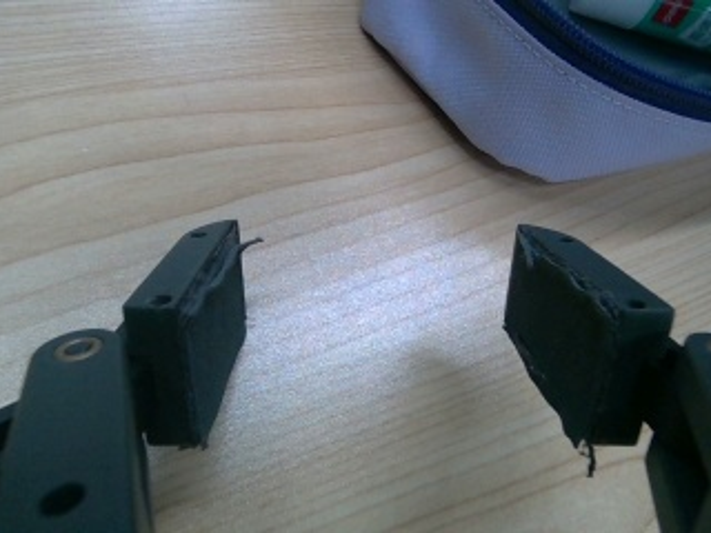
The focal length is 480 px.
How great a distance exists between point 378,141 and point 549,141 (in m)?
0.048

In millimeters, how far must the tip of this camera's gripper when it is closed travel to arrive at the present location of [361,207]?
26

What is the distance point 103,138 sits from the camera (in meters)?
0.120

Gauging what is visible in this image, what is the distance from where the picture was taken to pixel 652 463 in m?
0.071

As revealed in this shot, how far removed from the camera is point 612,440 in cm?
7.6

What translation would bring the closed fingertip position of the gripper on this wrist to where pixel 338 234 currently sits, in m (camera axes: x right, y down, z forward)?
(-0.007, -0.004, 0.017)

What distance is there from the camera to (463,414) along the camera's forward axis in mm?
109

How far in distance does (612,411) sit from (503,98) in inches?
3.53

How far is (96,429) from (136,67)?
115 mm

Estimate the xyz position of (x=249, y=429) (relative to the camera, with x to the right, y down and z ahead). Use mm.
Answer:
(-21, 33, 96)

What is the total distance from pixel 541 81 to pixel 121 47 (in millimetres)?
116

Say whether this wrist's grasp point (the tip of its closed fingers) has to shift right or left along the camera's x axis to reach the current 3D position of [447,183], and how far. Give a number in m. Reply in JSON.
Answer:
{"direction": "right", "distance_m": 0.024}

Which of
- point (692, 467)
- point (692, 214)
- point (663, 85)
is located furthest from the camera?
point (692, 214)

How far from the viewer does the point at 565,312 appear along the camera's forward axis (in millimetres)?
81

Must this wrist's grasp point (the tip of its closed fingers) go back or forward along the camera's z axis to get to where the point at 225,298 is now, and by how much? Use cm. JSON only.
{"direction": "back", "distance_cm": 2.6}

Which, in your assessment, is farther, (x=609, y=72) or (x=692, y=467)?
(x=609, y=72)

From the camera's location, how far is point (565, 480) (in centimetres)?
10.8

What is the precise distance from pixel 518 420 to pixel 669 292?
7.2cm

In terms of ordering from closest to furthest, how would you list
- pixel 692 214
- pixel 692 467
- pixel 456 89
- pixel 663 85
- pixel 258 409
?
pixel 692 467, pixel 258 409, pixel 663 85, pixel 456 89, pixel 692 214

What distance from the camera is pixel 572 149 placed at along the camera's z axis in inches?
5.35

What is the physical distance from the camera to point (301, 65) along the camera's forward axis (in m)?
0.152

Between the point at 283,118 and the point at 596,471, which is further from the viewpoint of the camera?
the point at 283,118

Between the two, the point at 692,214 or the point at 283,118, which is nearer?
the point at 283,118

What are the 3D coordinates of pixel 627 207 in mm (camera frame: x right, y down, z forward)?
(90, -19, 160)

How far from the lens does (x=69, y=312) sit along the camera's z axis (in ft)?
0.320

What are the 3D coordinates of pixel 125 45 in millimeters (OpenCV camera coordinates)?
(-66, -64, 137)

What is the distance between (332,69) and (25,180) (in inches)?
3.66
